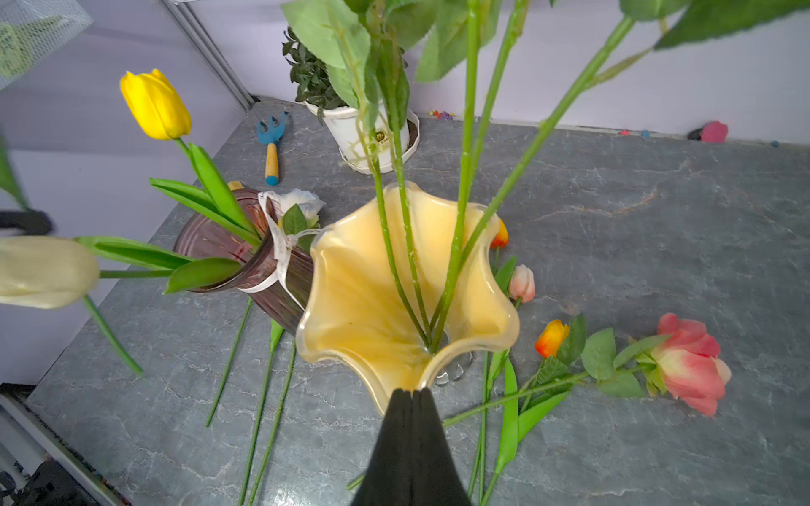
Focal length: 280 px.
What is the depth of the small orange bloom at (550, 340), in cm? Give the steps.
Real span ~ 4.2 cm
Endpoints: (541, 355), (562, 323)
Span in the image = sqrt((562 - 541)**2 + (355 - 323)**2) = 38 px
Depth = focal length * real span / span in the image = 280 * 4.2 / 38 = 30.9 cm
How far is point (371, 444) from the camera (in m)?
0.34
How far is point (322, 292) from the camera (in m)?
0.19
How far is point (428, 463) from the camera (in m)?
0.06
